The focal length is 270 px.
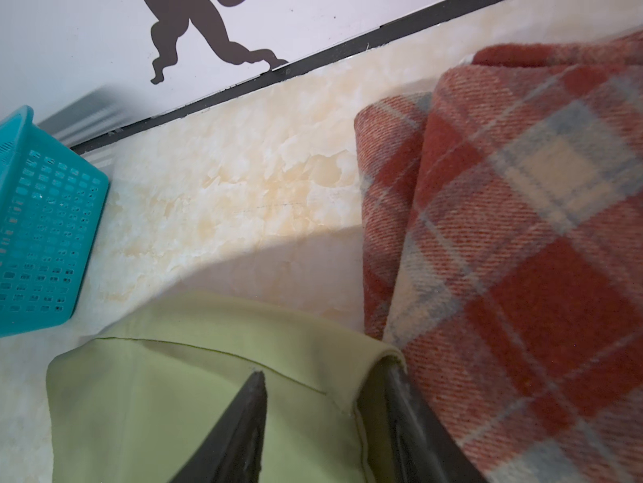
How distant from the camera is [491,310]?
112 millimetres

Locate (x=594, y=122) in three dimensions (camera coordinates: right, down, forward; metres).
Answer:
(0.112, -0.046, 0.107)

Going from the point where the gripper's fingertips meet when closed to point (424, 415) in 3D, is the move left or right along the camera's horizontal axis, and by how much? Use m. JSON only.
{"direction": "right", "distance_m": 0.026}

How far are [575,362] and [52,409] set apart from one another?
1.502 ft

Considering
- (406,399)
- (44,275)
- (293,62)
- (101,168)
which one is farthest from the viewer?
(101,168)

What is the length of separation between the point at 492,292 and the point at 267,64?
0.32 meters

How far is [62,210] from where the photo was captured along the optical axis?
0.34 m

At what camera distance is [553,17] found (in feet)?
0.53

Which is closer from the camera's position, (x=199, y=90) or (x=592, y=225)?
(x=592, y=225)

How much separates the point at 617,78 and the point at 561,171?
36 mm

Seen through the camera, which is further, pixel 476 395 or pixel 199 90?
pixel 199 90

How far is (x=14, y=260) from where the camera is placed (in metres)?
0.30

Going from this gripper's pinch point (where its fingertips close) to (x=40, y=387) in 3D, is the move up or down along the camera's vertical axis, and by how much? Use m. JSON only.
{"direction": "down", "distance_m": 0.127}

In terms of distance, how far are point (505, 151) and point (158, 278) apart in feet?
1.05

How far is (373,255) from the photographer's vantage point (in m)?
0.16

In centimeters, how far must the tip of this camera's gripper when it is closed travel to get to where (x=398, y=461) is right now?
3.1

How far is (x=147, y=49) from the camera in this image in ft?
1.04

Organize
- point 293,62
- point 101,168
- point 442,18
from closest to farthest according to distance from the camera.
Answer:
point 442,18, point 293,62, point 101,168

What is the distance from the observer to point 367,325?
152 mm

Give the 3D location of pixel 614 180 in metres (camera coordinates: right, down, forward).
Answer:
(0.120, -0.023, 0.108)

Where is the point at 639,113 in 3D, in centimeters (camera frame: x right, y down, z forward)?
(12.4, -4.7, 10.1)

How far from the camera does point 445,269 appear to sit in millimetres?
118

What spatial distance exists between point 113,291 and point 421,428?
377 mm

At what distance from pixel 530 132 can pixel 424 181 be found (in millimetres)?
48

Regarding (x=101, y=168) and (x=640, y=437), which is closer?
(x=640, y=437)

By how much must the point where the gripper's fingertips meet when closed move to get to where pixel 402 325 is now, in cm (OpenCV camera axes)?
(3.6, -1.1, 2.7)

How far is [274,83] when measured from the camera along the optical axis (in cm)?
29.5
